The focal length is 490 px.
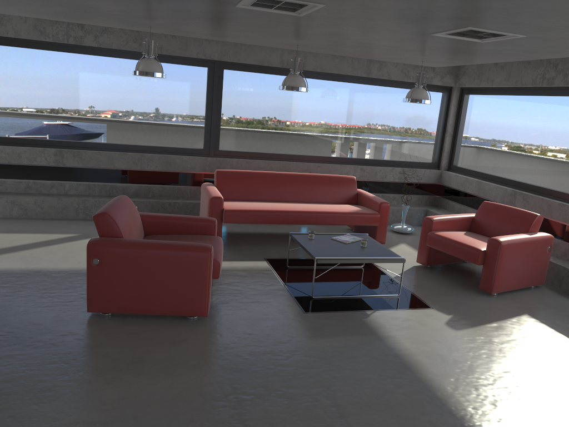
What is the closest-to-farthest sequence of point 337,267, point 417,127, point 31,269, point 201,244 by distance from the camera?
point 201,244 < point 31,269 < point 337,267 < point 417,127

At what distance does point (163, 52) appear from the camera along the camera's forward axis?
729cm

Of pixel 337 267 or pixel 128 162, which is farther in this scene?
pixel 128 162

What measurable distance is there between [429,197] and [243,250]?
426 cm

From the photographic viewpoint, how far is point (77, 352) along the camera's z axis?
3.63 m

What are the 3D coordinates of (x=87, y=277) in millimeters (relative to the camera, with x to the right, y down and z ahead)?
(-1647, 537, 4120)

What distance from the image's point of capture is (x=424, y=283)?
5.79 metres

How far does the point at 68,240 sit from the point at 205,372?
3.52 metres

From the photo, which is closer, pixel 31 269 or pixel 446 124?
pixel 31 269

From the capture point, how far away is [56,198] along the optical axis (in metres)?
7.07

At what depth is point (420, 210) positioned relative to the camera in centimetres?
876

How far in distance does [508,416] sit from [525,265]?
2.81 meters

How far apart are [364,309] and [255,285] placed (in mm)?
1170

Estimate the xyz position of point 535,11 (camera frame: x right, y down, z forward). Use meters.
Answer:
(1.63, -1.31, 3.19)

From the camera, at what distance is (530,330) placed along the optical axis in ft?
15.6

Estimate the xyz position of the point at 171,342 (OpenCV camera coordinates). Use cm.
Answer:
(-89, 102, 390)

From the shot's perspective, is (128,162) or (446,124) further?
(446,124)

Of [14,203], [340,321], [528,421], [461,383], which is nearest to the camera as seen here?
[528,421]

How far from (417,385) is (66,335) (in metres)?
2.70

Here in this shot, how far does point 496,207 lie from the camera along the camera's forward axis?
6379 mm

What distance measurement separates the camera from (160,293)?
13.8 feet

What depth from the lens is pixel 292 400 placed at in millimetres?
3288

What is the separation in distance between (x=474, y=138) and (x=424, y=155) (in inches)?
36.8
